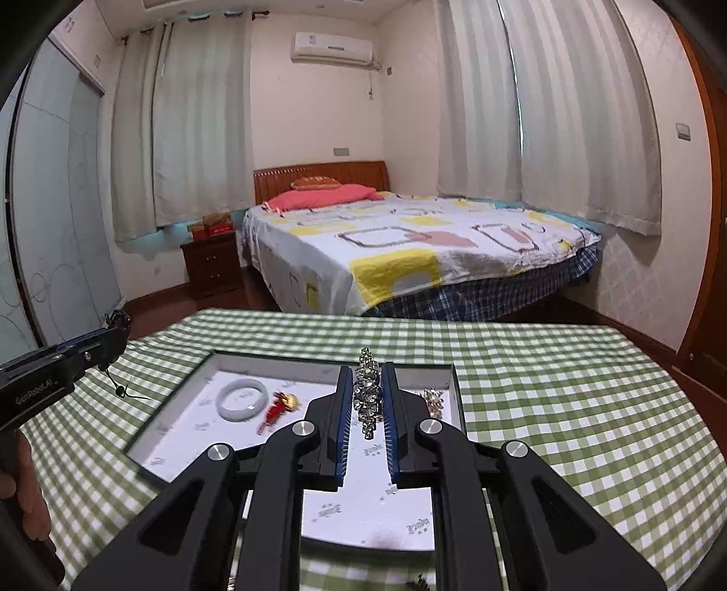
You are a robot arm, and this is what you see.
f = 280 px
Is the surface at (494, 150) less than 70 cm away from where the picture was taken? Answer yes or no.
no
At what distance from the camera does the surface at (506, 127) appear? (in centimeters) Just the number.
131.9
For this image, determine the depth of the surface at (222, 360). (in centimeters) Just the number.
35.5
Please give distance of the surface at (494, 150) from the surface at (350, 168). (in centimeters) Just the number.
149.2
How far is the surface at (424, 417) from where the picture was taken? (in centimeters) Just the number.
8.6
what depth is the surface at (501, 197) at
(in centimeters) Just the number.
154.6
